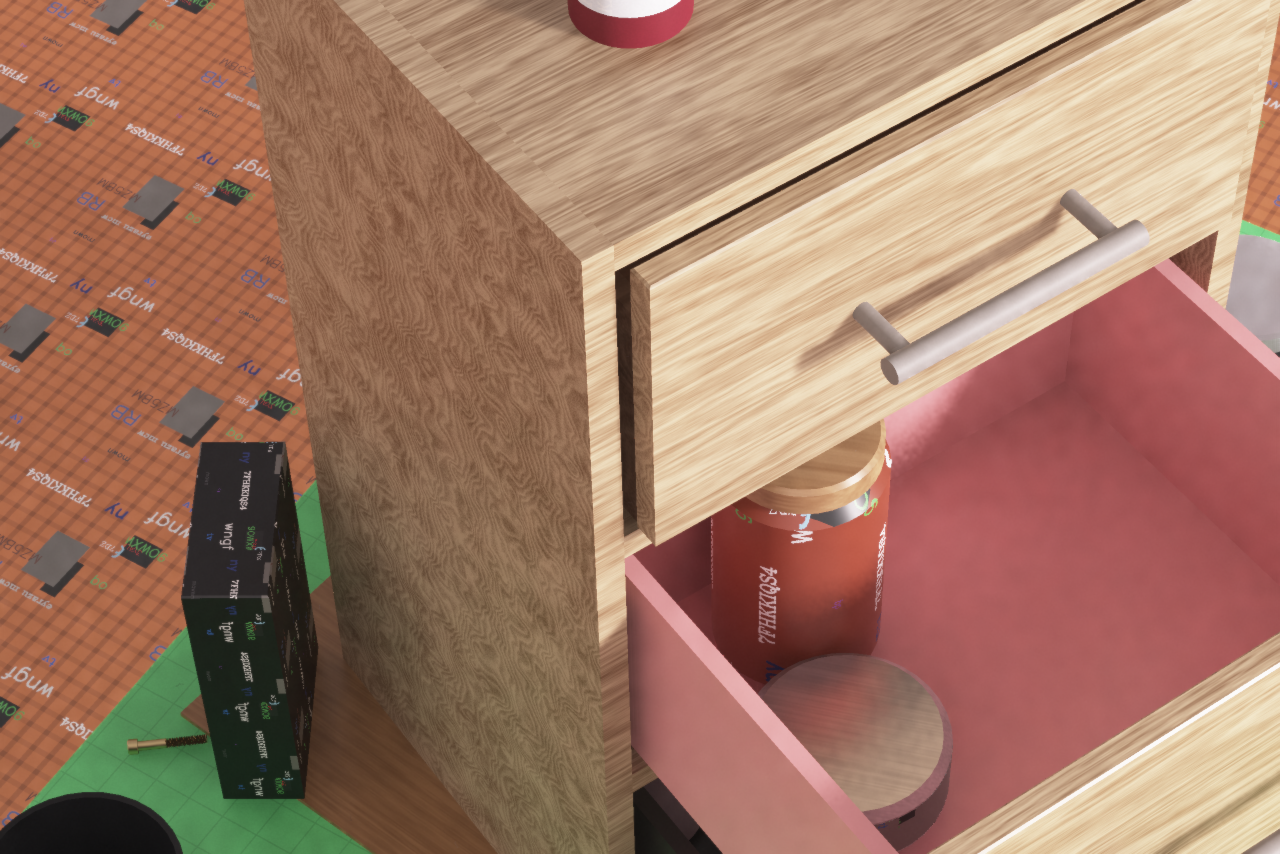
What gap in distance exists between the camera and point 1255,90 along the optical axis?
4.142ft

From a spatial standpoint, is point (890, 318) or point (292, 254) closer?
point (890, 318)

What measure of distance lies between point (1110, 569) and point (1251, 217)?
1.447 m

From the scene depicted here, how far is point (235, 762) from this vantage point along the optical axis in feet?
4.920

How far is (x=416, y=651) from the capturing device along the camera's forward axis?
1.460m

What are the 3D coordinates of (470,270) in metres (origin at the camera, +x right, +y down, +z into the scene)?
(-0.062, -0.057, 1.166)

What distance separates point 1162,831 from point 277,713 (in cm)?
44.9

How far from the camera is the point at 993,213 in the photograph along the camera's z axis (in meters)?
1.183

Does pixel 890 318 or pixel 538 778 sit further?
pixel 538 778

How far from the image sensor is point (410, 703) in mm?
1510

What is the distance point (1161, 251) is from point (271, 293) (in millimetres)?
1549

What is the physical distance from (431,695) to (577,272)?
1.439 feet

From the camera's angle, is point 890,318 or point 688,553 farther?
point 688,553

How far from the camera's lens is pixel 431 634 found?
142.7cm

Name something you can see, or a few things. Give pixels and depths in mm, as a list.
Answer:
- bolt (163, 743): 1542 mm
- jar (804, 560): 1269 mm

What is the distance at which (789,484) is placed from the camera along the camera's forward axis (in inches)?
48.98

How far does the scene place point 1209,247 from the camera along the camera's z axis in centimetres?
133.0

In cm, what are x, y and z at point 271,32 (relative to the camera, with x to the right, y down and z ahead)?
(-14.3, -15.3, 123.2)
